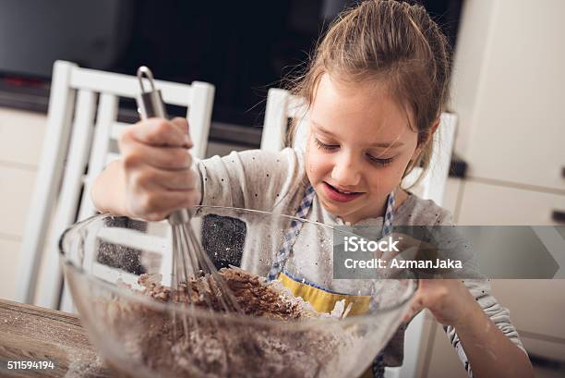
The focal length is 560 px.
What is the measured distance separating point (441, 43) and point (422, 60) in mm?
60

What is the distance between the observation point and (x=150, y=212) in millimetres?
407

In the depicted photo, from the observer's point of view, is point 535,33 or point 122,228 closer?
point 122,228

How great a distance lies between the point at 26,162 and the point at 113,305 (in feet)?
4.34

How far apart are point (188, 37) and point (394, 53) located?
1.36 m

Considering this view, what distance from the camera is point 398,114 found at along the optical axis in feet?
2.05

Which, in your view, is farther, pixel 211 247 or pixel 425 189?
pixel 425 189

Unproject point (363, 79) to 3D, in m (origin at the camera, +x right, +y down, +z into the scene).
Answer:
(0.09, -0.12, 0.63)

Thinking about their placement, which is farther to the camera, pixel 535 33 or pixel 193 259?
pixel 535 33

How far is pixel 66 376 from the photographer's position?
47cm

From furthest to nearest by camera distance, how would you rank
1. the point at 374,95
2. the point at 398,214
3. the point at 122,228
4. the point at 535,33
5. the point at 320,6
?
the point at 320,6, the point at 535,33, the point at 398,214, the point at 374,95, the point at 122,228

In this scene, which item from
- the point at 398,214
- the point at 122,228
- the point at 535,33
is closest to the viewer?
the point at 122,228

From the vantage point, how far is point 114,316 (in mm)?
366

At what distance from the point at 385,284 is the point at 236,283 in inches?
5.7

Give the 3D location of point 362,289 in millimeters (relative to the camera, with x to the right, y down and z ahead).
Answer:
(74, 93, 519)

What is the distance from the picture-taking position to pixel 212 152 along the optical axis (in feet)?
4.91

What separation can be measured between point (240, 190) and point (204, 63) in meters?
1.20

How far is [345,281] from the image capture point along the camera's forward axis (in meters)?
0.53

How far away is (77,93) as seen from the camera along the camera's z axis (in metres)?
1.01

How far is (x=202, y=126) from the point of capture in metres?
0.92

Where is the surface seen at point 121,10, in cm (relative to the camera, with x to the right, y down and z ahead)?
(-53, -59, 186)

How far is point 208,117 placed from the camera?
924mm

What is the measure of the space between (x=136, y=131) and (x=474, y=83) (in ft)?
4.03
